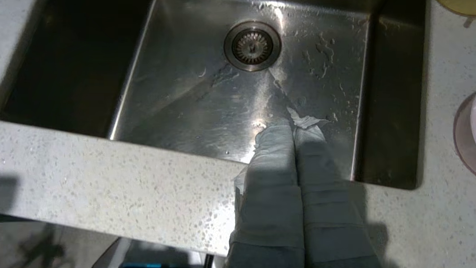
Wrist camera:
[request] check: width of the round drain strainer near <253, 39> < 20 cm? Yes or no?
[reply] yes
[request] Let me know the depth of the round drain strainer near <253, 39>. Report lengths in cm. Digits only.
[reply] 62.3
